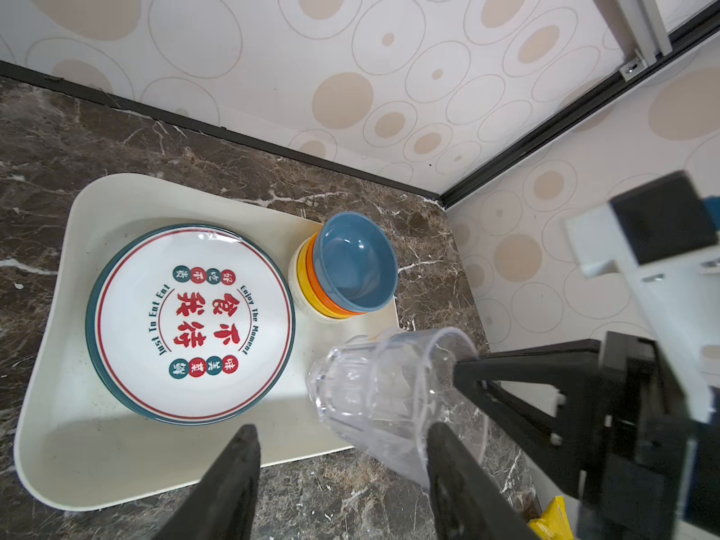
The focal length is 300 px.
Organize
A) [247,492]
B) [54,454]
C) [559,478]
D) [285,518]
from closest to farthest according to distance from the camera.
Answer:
[247,492], [559,478], [54,454], [285,518]

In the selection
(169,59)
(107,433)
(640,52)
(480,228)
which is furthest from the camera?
(480,228)

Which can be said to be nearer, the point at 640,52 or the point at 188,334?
the point at 188,334

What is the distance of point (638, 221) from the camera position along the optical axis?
0.137 metres

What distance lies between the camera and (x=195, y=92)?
1.385 ft

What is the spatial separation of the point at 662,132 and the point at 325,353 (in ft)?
2.198

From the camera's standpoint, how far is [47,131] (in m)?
0.309

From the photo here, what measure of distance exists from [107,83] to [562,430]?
1.869 ft

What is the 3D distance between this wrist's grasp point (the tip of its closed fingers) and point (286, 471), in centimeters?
31.0

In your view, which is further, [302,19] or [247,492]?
[302,19]

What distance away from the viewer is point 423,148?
66.1cm

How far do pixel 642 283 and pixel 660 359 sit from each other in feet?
0.161

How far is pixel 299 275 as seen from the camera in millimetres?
360

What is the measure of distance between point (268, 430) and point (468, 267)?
2.097ft

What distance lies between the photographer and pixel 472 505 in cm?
6.6

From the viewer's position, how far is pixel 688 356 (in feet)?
0.433

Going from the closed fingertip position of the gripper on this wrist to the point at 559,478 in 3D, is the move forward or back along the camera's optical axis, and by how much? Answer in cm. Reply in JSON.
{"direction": "forward", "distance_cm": 6.8}

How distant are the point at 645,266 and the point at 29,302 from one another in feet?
1.434

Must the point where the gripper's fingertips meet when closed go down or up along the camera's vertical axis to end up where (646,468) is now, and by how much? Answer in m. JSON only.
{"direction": "down", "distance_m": 0.019}

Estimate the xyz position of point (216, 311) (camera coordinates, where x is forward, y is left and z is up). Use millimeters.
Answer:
(335, 163, -44)

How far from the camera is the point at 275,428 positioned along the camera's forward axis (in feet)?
1.143

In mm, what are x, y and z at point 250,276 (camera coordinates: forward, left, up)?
(371, 137, -8)

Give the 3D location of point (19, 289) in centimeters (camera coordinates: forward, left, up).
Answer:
(25.5, 30.6, -1.6)

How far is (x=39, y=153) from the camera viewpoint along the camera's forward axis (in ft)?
0.979

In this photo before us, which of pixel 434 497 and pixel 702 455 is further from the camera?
pixel 702 455

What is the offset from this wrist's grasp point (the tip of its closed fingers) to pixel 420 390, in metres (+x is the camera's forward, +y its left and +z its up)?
(0.080, -0.040, -0.013)

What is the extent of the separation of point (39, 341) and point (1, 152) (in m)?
0.183
